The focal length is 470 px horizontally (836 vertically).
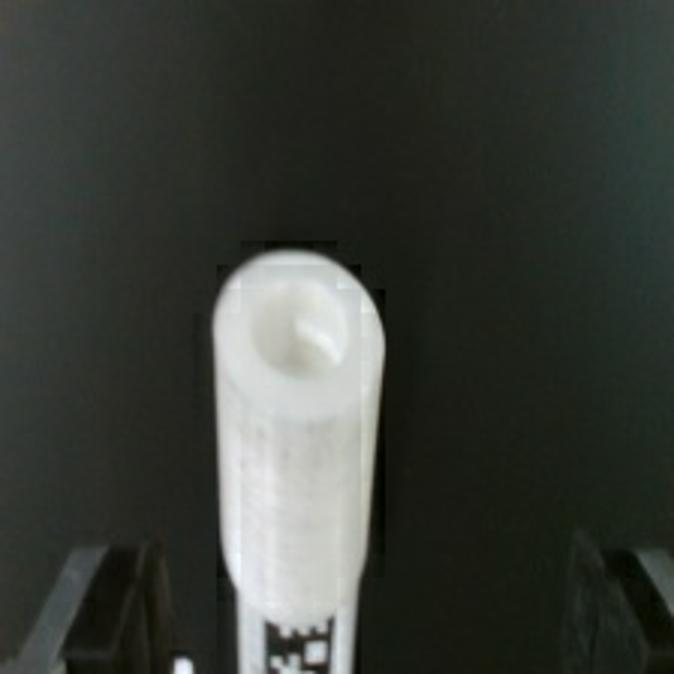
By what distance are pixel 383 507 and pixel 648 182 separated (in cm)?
11.2

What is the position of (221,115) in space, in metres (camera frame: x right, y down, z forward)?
(-0.034, -0.035, 0.136)

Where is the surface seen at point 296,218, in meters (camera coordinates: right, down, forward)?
(-0.014, -0.020, 0.146)

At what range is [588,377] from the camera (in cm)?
17.9

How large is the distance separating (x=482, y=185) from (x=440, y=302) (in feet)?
0.083

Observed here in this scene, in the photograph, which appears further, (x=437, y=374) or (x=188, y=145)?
(x=437, y=374)

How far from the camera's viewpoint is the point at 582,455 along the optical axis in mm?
187

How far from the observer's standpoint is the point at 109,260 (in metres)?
0.140

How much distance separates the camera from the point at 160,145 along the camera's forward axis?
13.5cm

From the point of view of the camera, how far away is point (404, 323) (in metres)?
0.161

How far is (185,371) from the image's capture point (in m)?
0.151

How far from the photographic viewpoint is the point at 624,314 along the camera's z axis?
0.575 feet

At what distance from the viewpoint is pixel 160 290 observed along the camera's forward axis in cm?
14.4

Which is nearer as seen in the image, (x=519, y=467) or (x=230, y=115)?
(x=230, y=115)

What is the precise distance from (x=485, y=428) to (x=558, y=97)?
68 millimetres

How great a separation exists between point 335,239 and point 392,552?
0.074 m
